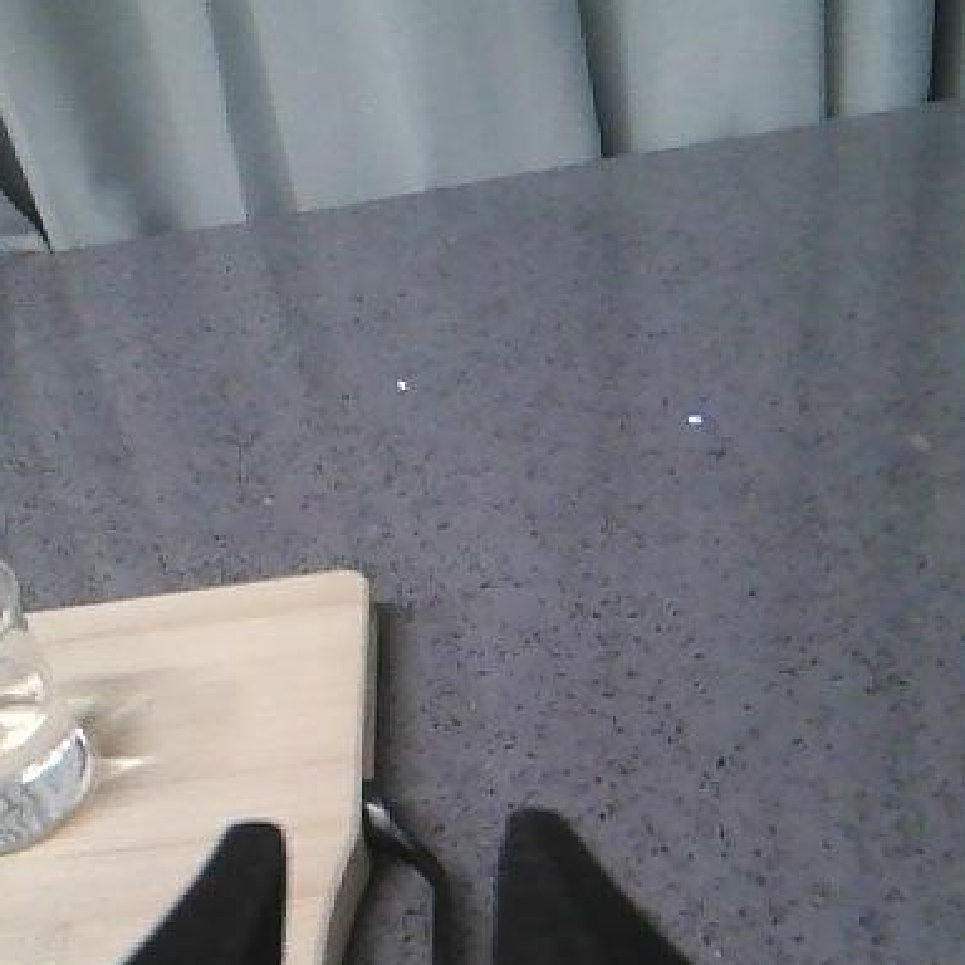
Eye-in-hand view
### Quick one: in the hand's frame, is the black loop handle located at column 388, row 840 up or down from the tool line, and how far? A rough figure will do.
4 in down.

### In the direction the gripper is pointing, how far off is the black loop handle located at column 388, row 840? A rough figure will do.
6 in forward.

